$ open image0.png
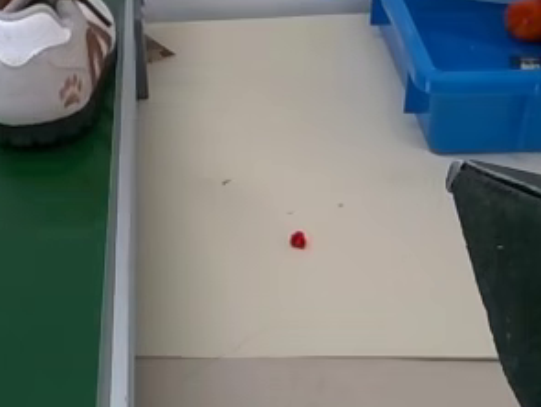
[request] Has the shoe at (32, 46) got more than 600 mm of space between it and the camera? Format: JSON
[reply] {"result": false}
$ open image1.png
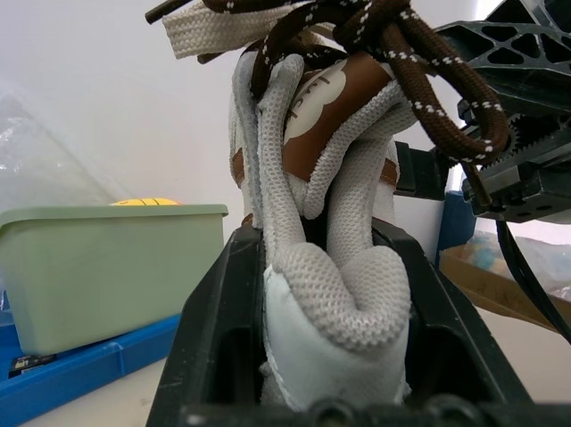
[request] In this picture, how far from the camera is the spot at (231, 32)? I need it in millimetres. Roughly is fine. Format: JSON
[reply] {"result_mm": 82}
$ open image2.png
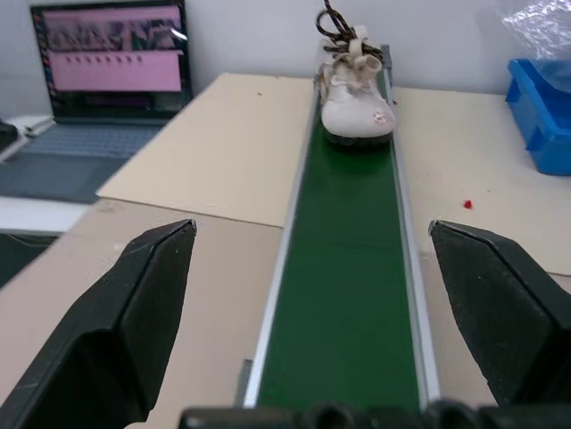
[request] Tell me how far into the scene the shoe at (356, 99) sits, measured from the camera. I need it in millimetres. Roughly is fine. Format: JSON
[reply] {"result_mm": 342}
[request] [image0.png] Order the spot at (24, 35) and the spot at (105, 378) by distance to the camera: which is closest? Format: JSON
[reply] {"result": "spot at (105, 378)"}
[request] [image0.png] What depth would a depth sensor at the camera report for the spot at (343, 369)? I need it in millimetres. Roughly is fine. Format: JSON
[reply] {"result_mm": 332}
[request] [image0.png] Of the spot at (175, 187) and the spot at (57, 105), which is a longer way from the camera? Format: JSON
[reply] {"result": "spot at (175, 187)"}
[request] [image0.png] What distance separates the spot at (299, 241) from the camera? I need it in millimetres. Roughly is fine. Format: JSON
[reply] {"result_mm": 401}
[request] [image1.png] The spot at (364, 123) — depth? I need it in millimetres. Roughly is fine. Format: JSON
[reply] {"result_mm": 67}
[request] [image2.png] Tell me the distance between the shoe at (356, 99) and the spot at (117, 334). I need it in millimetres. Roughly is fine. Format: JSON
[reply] {"result_mm": 328}
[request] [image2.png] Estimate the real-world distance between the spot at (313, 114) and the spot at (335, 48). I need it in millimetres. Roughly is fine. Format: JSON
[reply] {"result_mm": 74}
